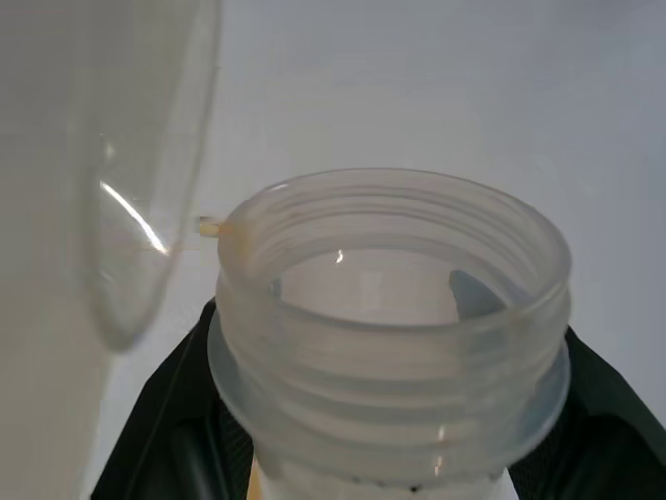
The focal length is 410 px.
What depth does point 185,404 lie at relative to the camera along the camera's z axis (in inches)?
2.45

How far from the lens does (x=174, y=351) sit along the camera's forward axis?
0.069 m

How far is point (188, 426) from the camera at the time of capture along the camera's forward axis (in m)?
0.060

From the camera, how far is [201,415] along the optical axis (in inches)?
2.42

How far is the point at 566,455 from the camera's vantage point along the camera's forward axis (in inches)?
2.58

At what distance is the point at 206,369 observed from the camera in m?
0.067

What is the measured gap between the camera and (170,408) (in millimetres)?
62

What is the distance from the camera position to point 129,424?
0.061 m

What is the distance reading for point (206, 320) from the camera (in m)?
0.074
